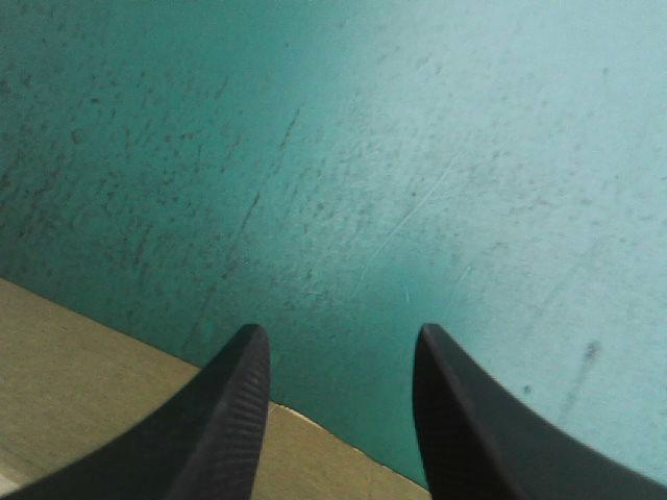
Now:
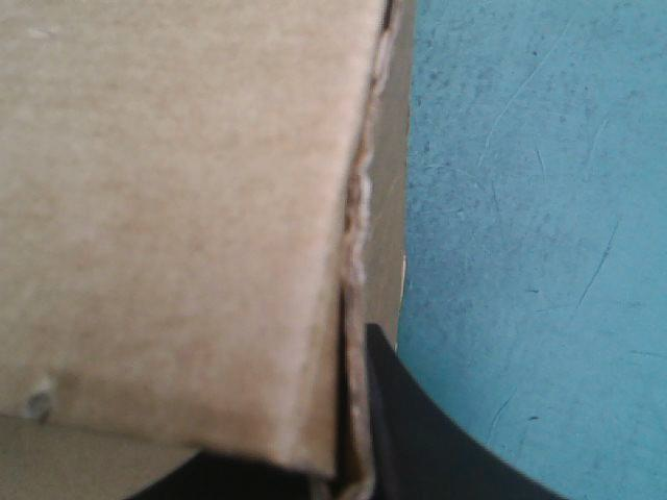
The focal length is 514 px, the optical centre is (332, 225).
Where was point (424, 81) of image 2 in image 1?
[312, 209]
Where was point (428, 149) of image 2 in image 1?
[311, 276]
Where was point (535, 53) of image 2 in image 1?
[414, 194]
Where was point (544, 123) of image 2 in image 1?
[414, 264]
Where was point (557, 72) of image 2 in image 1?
[431, 215]
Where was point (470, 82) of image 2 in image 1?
[353, 216]
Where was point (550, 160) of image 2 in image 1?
[416, 300]
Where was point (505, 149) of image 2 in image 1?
[378, 284]
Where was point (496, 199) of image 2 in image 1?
[365, 330]
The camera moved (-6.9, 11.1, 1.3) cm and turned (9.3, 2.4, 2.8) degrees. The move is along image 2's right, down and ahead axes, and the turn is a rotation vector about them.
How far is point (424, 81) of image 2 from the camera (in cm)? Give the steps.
Same point in image 1: (312, 209)
Lens distortion: small
Without the rotation = (312, 209) rotated by (-9.3, -2.4, -2.8) degrees = (291, 294)
Disparity in y = 294 − 81 = 213 px
Pixels from centre = 294 − 225 = 69 px
Depth = (focal length × move down − pixels from centre × move ahead) / disparity = (514 × 11.1 − 69 × 1.3) / 213 = (5705.4 − 89.7) / 213 = 5615.7 / 213 = 26.4 cm
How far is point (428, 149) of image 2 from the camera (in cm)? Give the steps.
Same point in image 1: (311, 276)
Lens distortion: small
Without the rotation = (311, 276) rotated by (-9.3, -2.4, -2.8) degrees = (293, 364)
Disparity in y = 364 − 149 = 215 px
Pixels from centre = 364 − 225 = 139 px
Depth = (focal length × move down − pixels from centre × move ahead) / disparity = (514 × 11.1 − 139 × 1.3) / 215 = (5705.4 − 180.7) / 215 = 5524.7 / 215 = 25.7 cm
